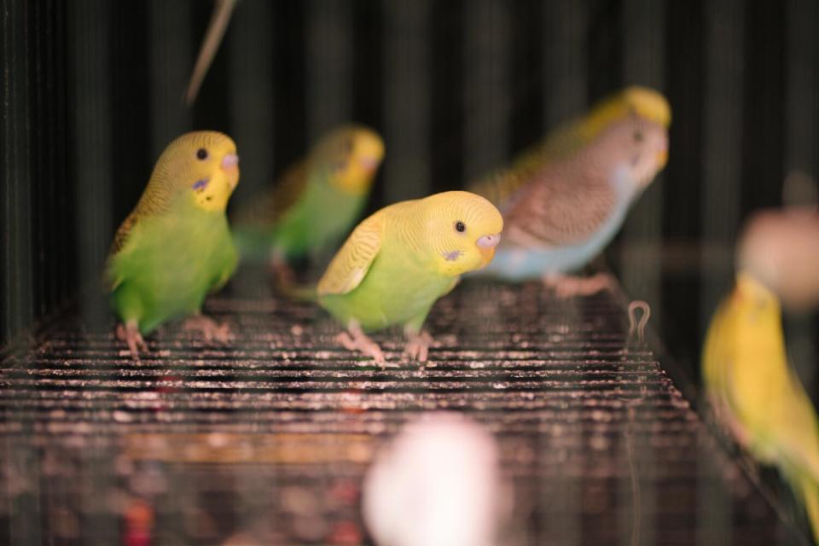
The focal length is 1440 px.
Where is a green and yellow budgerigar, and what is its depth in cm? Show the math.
Pixel: (176, 240)
Opposite edges: (136, 357), (212, 132)
Apparent span = √((212 − 136)² + (357 − 132)²) = 237 px
Real span ≈ 10.5 cm
Depth = focal length × real span / apparent span = 1440 × 10.5 / 237 = 63.8 cm
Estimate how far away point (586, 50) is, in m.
0.835
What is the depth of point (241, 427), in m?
0.556
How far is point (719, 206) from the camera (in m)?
0.871
